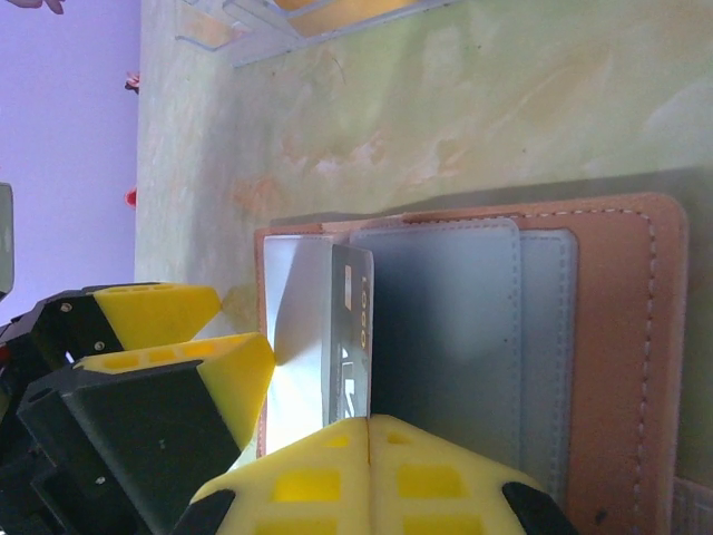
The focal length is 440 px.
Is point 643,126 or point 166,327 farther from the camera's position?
point 166,327

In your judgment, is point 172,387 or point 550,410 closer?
point 550,410

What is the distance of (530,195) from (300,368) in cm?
10.5

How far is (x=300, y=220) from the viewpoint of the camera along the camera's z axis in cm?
17.0

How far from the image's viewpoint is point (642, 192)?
69mm

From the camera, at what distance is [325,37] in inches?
6.13

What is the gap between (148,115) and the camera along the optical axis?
19.89 inches

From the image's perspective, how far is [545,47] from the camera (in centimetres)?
8.3

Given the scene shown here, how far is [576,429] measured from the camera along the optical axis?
0.073 m

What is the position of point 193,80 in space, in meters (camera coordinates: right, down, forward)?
(-0.126, -0.142, 0.326)

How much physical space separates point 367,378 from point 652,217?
7.1 cm

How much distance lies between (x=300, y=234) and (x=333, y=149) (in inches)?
1.30

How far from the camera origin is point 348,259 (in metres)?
0.122

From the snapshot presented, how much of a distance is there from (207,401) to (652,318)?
122 millimetres

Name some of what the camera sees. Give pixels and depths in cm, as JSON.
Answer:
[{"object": "dark credit card", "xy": [352, 334], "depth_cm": 12.0}]

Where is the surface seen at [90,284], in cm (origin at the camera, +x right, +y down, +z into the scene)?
(-39.5, 2.4, 63.2)

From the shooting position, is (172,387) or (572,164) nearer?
(572,164)

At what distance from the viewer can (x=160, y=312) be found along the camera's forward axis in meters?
0.238
